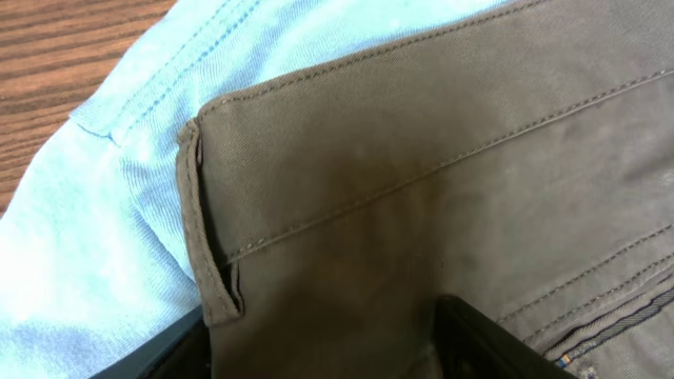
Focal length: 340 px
**What's the horizontal offset of the grey cloth near x=445, y=163 from the tool tip in this view?**
For the grey cloth near x=445, y=163: 3.4 cm right.

**How big a vertical shift, in the end effector's frame, aims the gripper at the grey cloth near x=445, y=163?**
Around 3.5 cm up, I think.

**How far is the grey cloth near x=445, y=163 beyond where the jaws currently end, along the gripper axis?**
About 2.6 cm, forward only.

